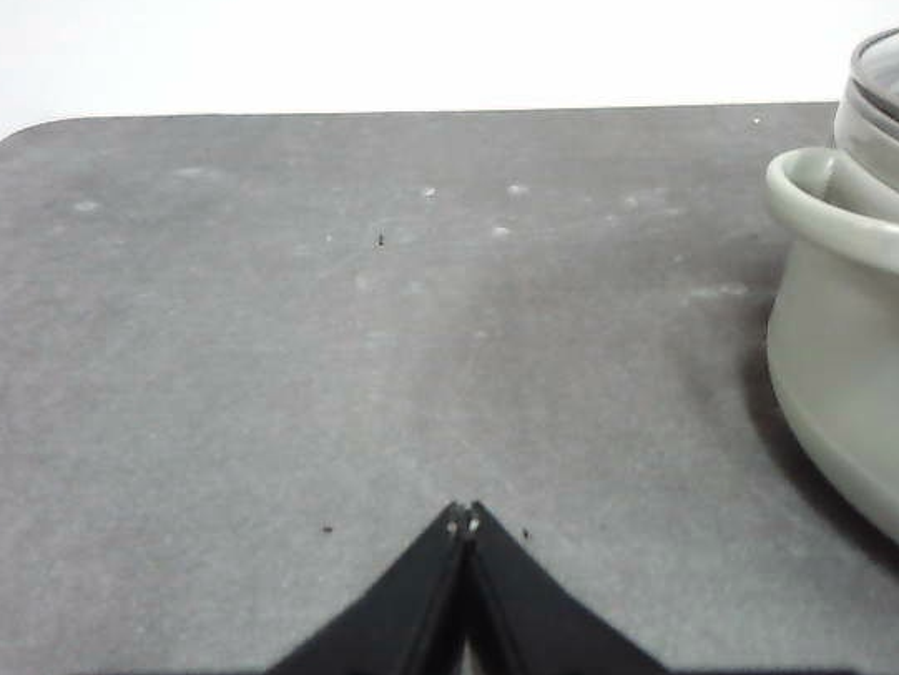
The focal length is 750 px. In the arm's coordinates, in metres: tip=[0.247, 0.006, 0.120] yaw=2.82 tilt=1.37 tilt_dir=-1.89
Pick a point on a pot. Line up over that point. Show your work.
Pot: pixel (893, 308)
Spot straight below the gripper: below the image
Gap right in the image ≈ 0.124 m
Gap up in the image ≈ 0.110 m
Image right, in the arm's axes = (cos(yaw), sin(yaw)) = (cos(2.82), sin(2.82)) = (-0.949, 0.316)
Image up, in the arm's axes = (-sin(yaw), cos(yaw)) = (-0.316, -0.949)
Move = gap right × image right + gap up × image up = 0.124 × (-0.949, 0.316) + 0.110 × (-0.316, -0.949) = (-0.152, -0.065) m
Target = tip + move = (0.247, 0.006) + (-0.152, -0.065) = (0.095, -0.059) m
Length of the move = √((-0.152)² + (-0.065)²) = 0.165 m
Lined up before the move (within 0.02 m)? 0.165 ≥ 0.02, so no
